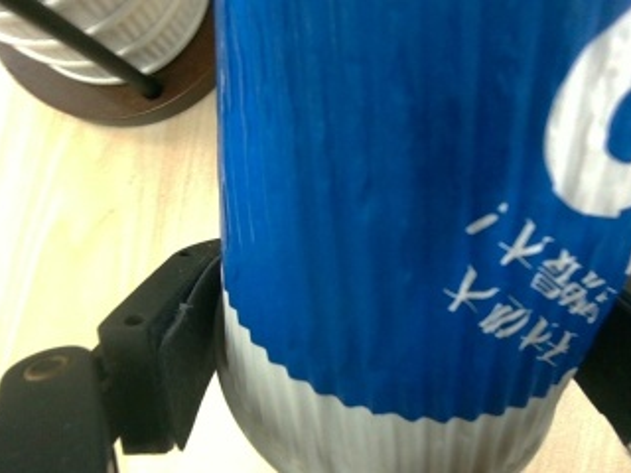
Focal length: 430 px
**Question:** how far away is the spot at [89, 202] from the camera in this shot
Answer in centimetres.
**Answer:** 18.0

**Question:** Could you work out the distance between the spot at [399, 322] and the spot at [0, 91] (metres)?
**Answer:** 0.207

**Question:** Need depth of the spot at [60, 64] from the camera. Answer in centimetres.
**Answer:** 15.1

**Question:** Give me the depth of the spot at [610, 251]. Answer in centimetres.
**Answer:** 4.8

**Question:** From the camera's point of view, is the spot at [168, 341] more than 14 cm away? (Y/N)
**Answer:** N.

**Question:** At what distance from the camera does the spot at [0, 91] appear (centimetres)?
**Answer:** 18.5

